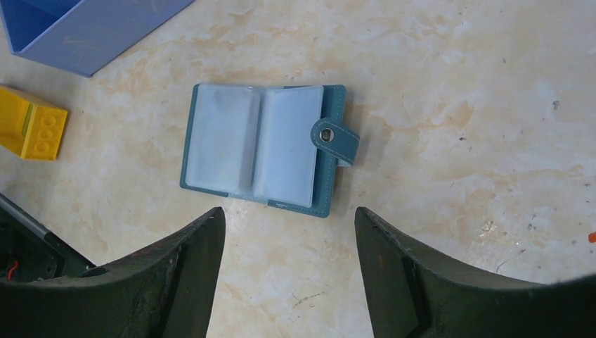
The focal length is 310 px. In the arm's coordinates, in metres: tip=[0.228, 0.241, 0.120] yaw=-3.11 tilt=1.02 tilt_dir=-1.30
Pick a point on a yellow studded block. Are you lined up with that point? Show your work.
Yellow studded block: pixel (31, 119)
Spot straight below the gripper: (338, 210)
Error right in the picture ≈ -0.338 m
Error up in the picture ≈ 0.098 m
Picture right, in the arm's axes = (cos(yaw), sin(yaw)) = (cos(-3.11), sin(-3.11)) = (-1.000, -0.032)
Picture up, in the arm's axes = (-sin(yaw), cos(yaw)) = (0.032, -1.000)
Move = error right * picture right + error up * picture up = -0.338 * (-1.000, -0.032) + 0.098 * (0.032, -1.000) = (0.341, -0.087) m
Target = tip + move = (0.228, 0.241) + (0.341, -0.087) = (0.569, 0.154) m
Length of the move = sqrt(0.341^2 + (-0.087)^2) = 0.352 m
Lined up (within 0.02 m)? 0.352 >= 0.02, so no
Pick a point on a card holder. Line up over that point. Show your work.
Card holder: pixel (270, 142)
Spot straight below the gripper: (338, 210)
Error right in the picture ≈ -0.055 m
Error up in the picture ≈ 0.057 m
Picture right, in the arm's axes = (cos(yaw), sin(yaw)) = (cos(-3.11), sin(-3.11)) = (-1.000, -0.032)
Picture up, in the arm's axes = (-sin(yaw), cos(yaw)) = (0.032, -1.000)
Move = error right * picture right + error up * picture up = -0.055 * (-1.000, -0.032) + 0.057 * (0.032, -1.000) = (0.057, -0.055) m
Target = tip + move = (0.228, 0.241) + (0.057, -0.055) = (0.285, 0.186) m
Length of the move = sqrt(0.057^2 + (-0.055)^2) = 0.079 m
Lined up before the move (within 0.02 m)? 0.079 >= 0.02, so no
